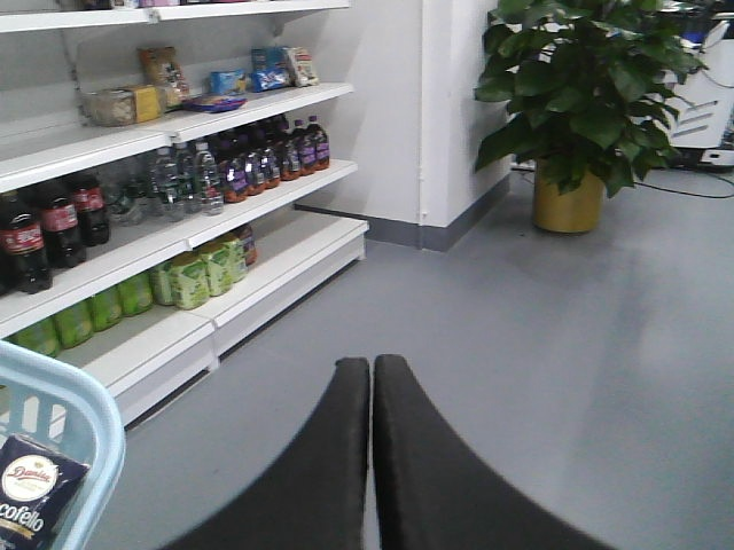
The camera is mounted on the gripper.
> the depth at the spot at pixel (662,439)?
140 cm.
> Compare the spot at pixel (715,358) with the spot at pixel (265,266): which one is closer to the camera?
The spot at pixel (715,358).
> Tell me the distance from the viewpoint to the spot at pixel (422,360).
161 cm.
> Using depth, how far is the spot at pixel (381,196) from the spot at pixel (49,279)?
152 cm.
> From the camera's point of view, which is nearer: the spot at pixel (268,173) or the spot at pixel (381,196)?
The spot at pixel (268,173).
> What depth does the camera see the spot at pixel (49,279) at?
128 cm.
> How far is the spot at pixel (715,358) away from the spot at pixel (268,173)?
153 cm.
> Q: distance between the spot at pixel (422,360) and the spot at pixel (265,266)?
72 cm.
